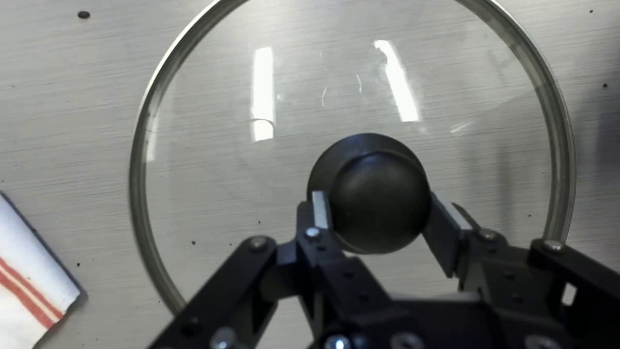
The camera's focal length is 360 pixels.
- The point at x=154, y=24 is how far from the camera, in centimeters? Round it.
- 36 centimeters
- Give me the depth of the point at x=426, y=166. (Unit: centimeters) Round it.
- 36 centimeters
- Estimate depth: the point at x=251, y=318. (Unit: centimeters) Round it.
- 10 centimeters
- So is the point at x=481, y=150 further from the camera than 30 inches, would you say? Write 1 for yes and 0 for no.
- 0
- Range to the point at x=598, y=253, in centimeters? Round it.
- 36 centimeters
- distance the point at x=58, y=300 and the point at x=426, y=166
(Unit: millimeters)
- 439 millimeters
